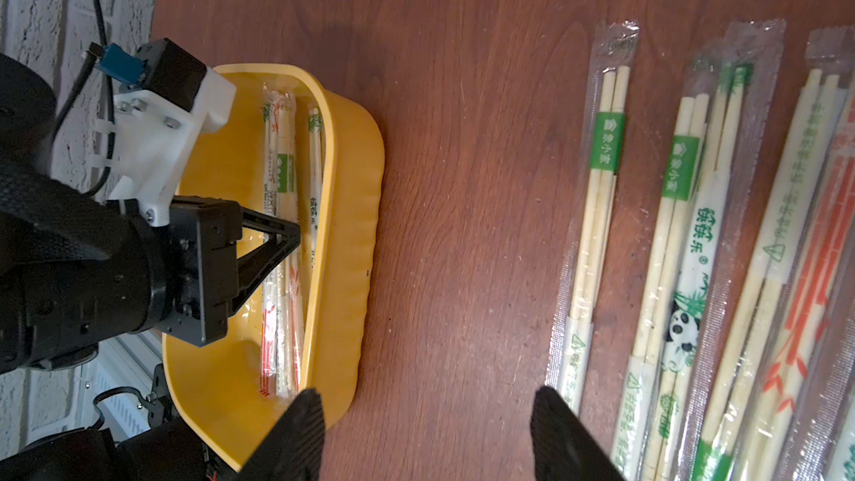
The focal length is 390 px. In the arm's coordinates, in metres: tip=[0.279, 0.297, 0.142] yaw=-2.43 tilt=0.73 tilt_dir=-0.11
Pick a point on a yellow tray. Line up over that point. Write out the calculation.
Yellow tray: pixel (225, 407)
Spot straight below the gripper: (563, 308)
Gap right in the image ≈ -0.245 m
Gap up in the image ≈ -0.095 m
Image right, in the arm's axes = (cos(yaw), sin(yaw)) = (cos(-2.43), sin(-2.43)) = (-0.757, -0.653)
Image up, in the arm's axes = (-sin(yaw), cos(yaw)) = (0.653, -0.757)
Move = gap right × image right + gap up × image up = -0.245 × (-0.757, -0.653) + (-0.095) × (0.653, -0.757) = (0.123, 0.232) m
Goal = tip + move = (0.279, 0.297) + (0.123, 0.232) = (0.402, 0.529) m
Distance to move = √(0.123² + 0.232²) = 0.263 m
Lined up before moving (within 0.02 m)? 0.263 ≥ 0.02, so no
